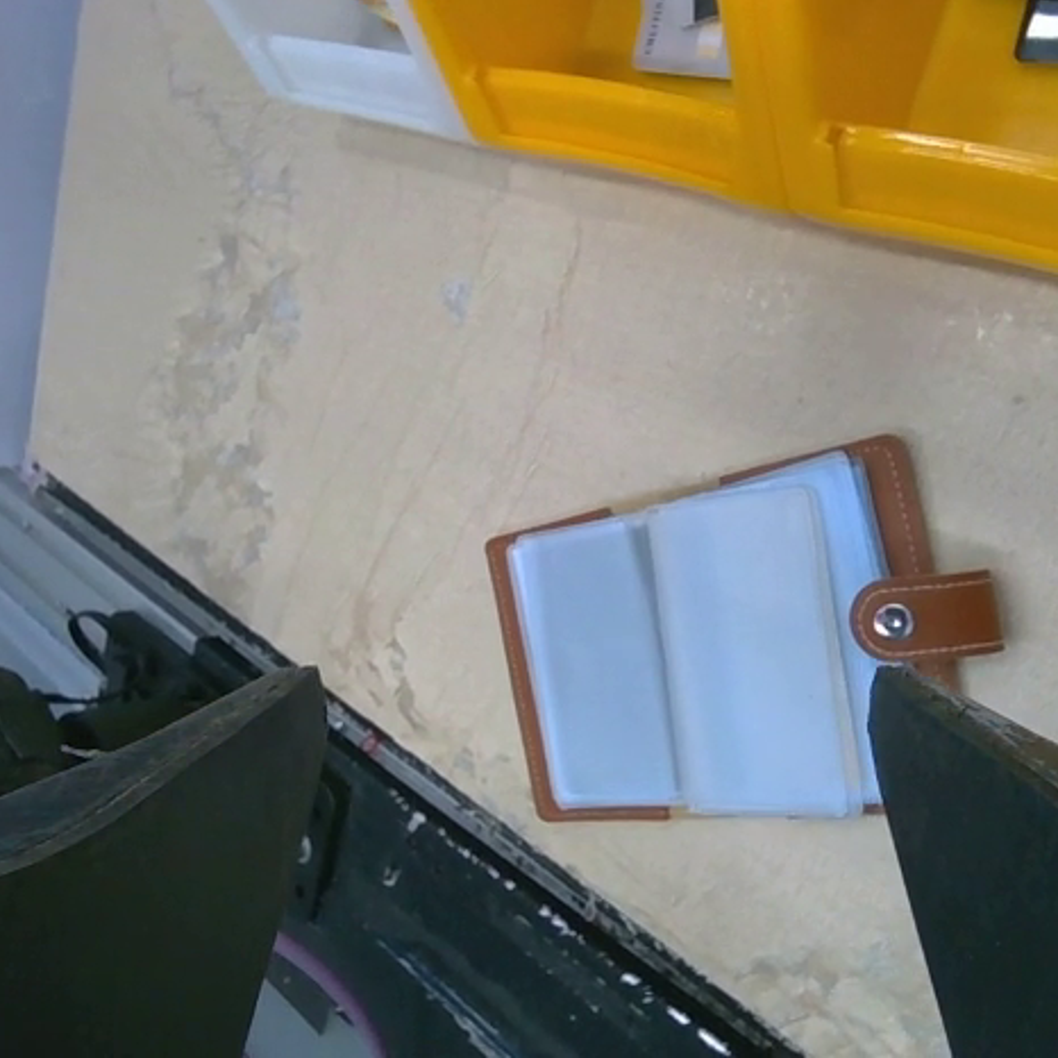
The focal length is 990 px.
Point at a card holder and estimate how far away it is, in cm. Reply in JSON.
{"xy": [709, 614], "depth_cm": 29.2}
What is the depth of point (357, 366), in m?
0.410
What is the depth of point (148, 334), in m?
0.511
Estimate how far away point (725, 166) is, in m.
0.259
